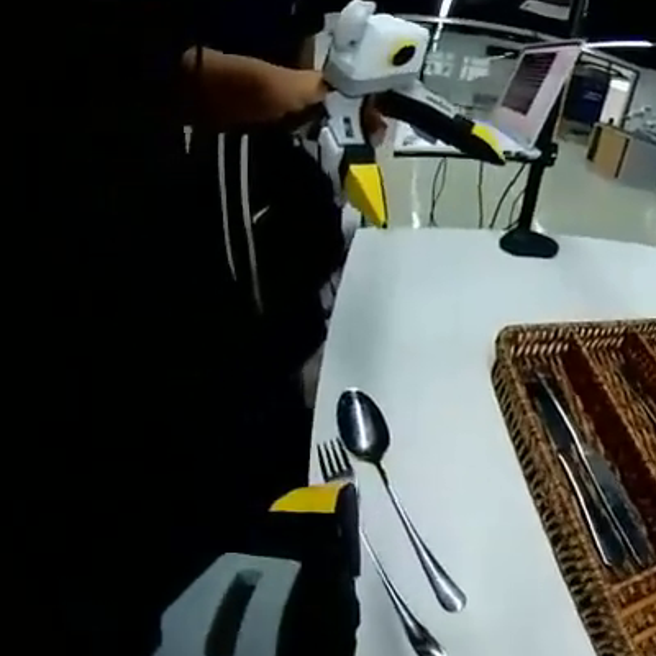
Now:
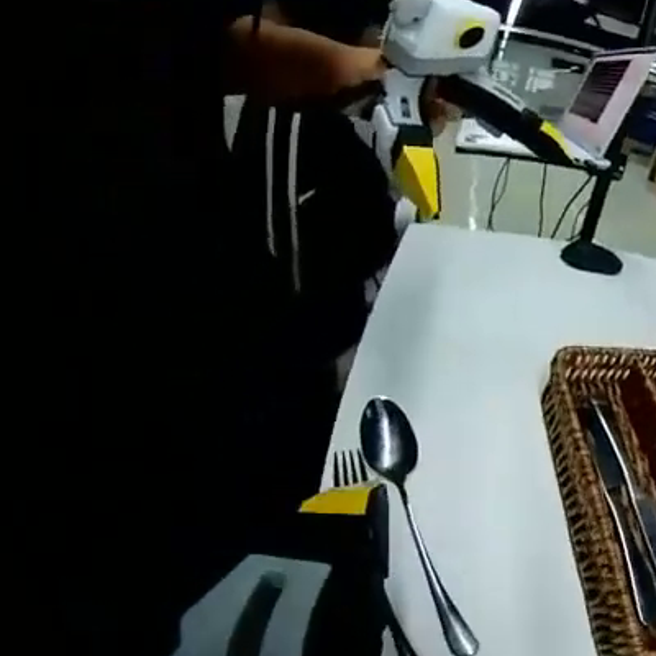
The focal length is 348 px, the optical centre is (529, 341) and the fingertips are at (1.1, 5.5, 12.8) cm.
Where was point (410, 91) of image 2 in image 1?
[351, 110]
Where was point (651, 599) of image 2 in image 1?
[612, 541]
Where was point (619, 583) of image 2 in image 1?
[574, 523]
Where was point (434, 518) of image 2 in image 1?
[412, 491]
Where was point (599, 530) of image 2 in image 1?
[551, 479]
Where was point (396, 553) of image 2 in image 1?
[379, 531]
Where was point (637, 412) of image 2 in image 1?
[578, 380]
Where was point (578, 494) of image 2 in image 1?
[531, 453]
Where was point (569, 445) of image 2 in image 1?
[518, 411]
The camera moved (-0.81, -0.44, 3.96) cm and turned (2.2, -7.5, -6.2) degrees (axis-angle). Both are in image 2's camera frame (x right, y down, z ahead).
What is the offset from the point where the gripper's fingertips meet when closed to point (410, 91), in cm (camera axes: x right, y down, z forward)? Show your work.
In image 1: (351, 110)
Lens distortion: too large to triangulate
Depth ≈ 19.5 cm
Right of the camera ≈ -8.7 cm
Down from the camera ≈ -18.3 cm
From the fingertips = (right, down, depth) - fingertips = (-8.7, -18.3, 19.5) - (1.1, 5.5, 12.8) = (-9.8, -23.8, 6.7) cm
Between the fingers? no
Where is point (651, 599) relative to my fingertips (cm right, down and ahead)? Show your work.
In image 1: (612, 541)
Lens distortion: too large to triangulate
Depth ≈ 18.3 cm
Right of the camera ≈ 8.6 cm
Down from the camera ≈ 18.2 cm
From the fingertips = (right, down, depth) - fingertips = (8.6, 18.2, 18.3) - (1.1, 5.5, 12.8) = (7.5, 12.7, 5.5) cm
Between the fingers? no
